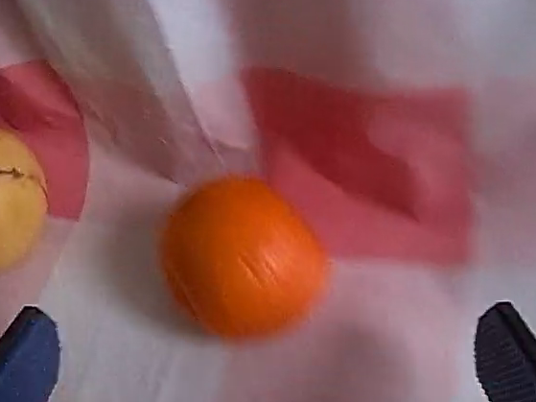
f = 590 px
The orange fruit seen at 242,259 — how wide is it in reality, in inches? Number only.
1.5

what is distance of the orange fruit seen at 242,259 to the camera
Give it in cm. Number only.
12.4

